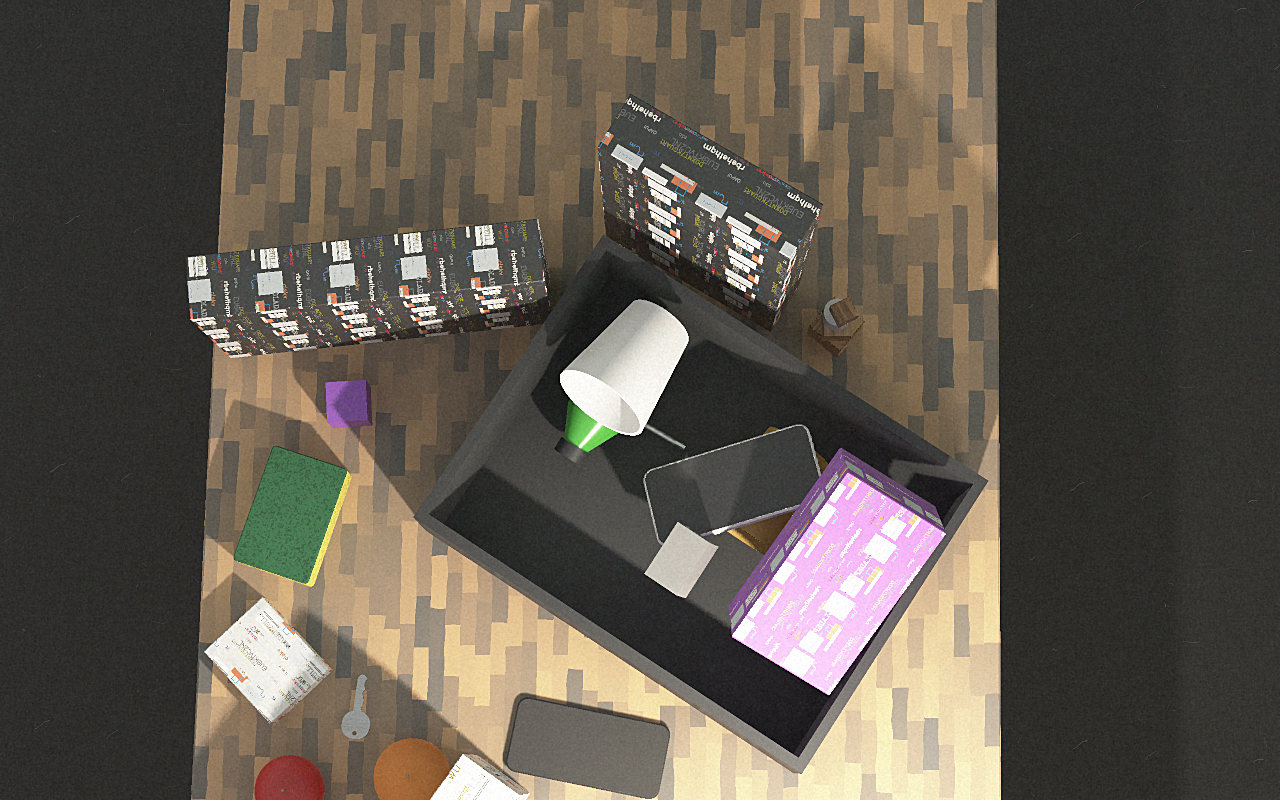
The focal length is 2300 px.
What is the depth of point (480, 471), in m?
2.12
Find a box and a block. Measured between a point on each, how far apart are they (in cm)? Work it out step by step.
Box: pixel (268, 661), depth ≈ 206.6 cm
Block: pixel (681, 560), depth ≈ 198.3 cm
Difference across the image ≈ 38.2 cm
Depth difference = 206.6 − 198.3 = 8.3 cm
Straight-line distance = √(difference across the image² + depth difference²) = √(38.2² + 8.3²) = 39.1 cm
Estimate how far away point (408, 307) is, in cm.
200.2
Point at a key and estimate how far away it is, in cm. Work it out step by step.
Pixel: (357, 716)
Opposite edges: (356, 688), (356, 738)
Size in the image = 738 − 688 = 50 px
True size ≈ 4.5 cm
Distance from the camera = focal length × true size ÷ size in the image = 2300 × 4.5 ÷ 50 = 207.0 cm
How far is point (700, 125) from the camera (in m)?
2.17
